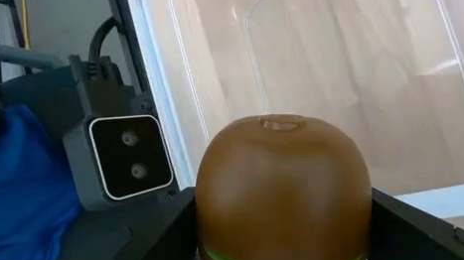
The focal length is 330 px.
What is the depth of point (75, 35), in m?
1.557
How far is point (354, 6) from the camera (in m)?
0.137
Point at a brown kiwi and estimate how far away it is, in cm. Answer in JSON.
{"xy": [281, 207], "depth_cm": 8.3}
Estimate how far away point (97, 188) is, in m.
0.151
